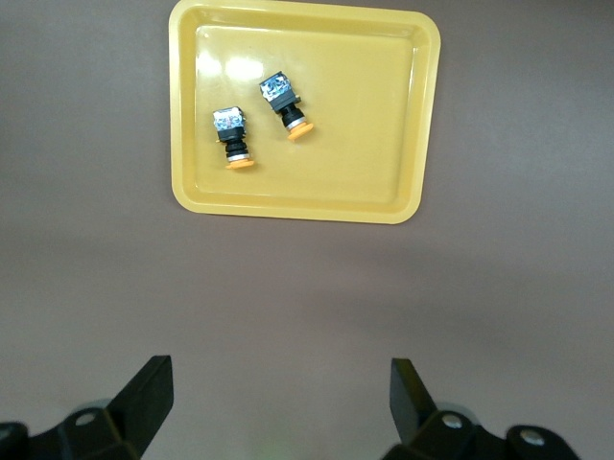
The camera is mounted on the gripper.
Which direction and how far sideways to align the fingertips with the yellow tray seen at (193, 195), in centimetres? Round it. Roughly 14 centimetres left for the yellow tray seen at (193, 195).
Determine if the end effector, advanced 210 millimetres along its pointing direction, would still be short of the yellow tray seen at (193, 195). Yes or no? Yes
